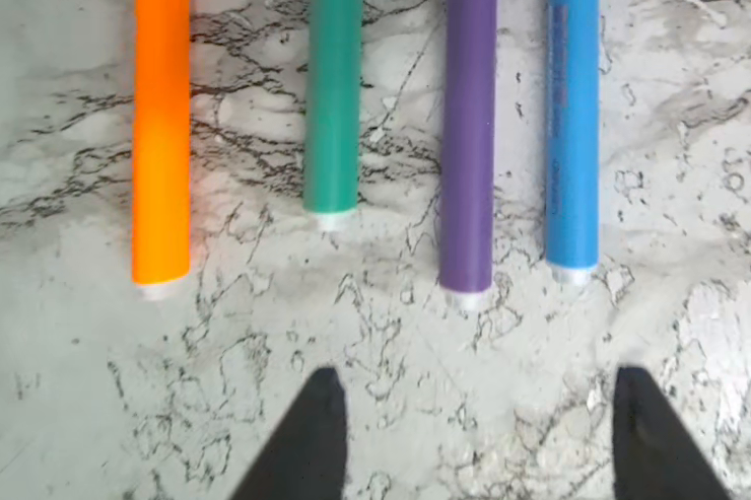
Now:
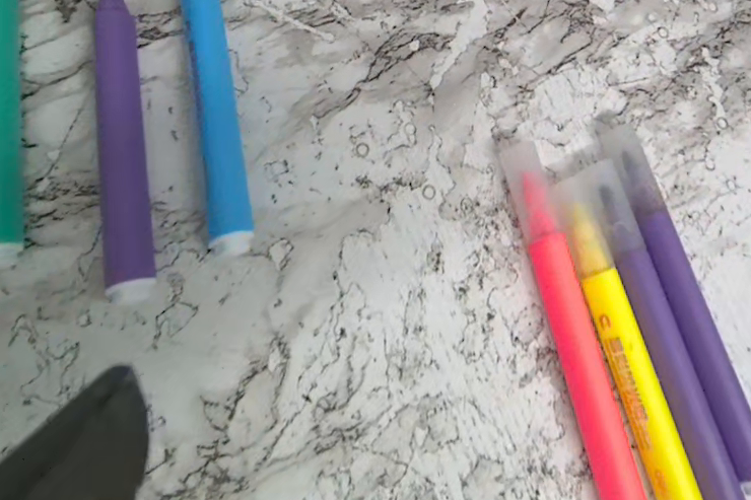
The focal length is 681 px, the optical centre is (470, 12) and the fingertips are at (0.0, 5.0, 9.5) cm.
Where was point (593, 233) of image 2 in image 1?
out of view
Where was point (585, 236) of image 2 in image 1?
out of view
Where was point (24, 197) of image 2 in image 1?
[358, 148]
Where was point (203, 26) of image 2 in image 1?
out of view
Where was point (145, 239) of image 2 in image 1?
[482, 243]
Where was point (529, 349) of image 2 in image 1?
out of view
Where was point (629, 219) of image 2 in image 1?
out of view
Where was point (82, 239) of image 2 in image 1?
[412, 208]
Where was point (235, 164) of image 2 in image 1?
[590, 176]
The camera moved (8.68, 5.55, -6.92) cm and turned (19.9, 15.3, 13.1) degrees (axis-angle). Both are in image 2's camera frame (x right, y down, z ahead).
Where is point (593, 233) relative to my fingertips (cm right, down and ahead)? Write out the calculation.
Match in image 1: out of view, so can't triangulate
Depth by eye ≈ 26.3 cm
Right of the camera ≈ 4.7 cm
Down from the camera ≈ 8.0 cm
From the fingertips = (right, down, depth) - fingertips = (4.7, 8.0, 26.3) - (0.0, 5.0, 9.5) = (4.7, 3.0, 16.8) cm
Is that point where the fingertips would close? no
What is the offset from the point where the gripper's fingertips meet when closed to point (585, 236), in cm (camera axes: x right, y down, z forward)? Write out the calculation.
Match in image 1: out of view, so can't triangulate
Depth by eye ≈ 26.3 cm
Right of the camera ≈ 4.4 cm
Down from the camera ≈ 8.1 cm
From the fingertips = (right, down, depth) - fingertips = (4.4, 8.1, 26.3) - (0.0, 5.0, 9.5) = (4.4, 3.1, 16.8) cm
Is that point where the fingertips would close? no
